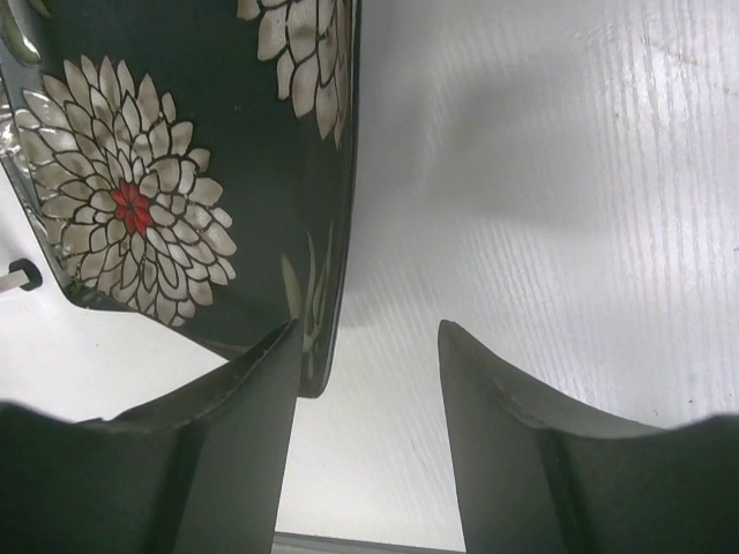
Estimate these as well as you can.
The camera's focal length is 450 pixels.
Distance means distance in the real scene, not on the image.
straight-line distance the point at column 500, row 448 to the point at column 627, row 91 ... 139 mm
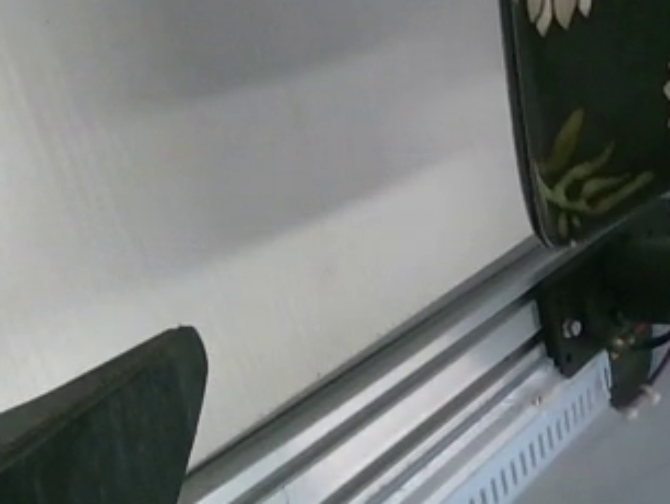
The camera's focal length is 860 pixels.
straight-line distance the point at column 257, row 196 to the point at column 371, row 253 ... 79 mm
